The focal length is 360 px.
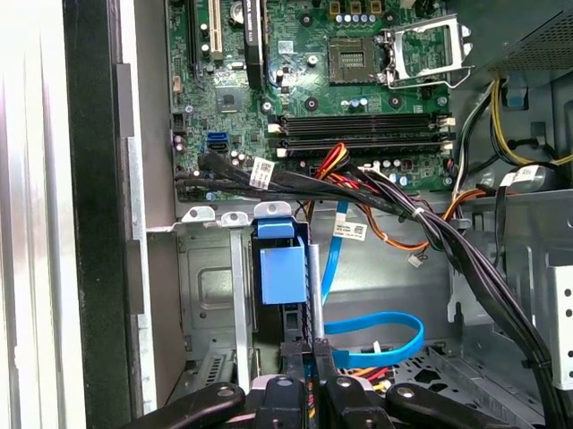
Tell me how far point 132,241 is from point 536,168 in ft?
0.812

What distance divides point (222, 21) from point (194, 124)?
9.0 cm

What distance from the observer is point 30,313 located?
0.311 m

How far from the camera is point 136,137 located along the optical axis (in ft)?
0.501

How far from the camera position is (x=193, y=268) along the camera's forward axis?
313 millimetres

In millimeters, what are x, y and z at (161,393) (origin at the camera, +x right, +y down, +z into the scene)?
(-77, 110, 221)

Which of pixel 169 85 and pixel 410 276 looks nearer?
pixel 169 85

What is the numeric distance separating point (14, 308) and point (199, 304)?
0.535 ft

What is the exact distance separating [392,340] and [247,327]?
208mm

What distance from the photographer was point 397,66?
1.011ft

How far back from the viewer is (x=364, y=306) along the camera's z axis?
0.328m

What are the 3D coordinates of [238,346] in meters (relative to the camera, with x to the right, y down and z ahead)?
(-0.022, 0.061, 0.168)

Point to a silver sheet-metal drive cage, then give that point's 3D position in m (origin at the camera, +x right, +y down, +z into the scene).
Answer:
(210, 303), at (-0.065, 0.075, 0.314)

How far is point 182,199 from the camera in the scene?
30.0cm

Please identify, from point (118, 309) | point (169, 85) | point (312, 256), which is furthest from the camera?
point (169, 85)

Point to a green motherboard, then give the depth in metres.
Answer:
(295, 79), 0.308 metres

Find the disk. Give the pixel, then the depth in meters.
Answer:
(282, 273), 0.166 meters

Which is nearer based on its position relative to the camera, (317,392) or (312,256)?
(317,392)

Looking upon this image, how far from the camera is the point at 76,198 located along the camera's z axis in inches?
5.68

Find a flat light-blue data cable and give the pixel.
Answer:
(380,358)

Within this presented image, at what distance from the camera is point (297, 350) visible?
0.147 metres
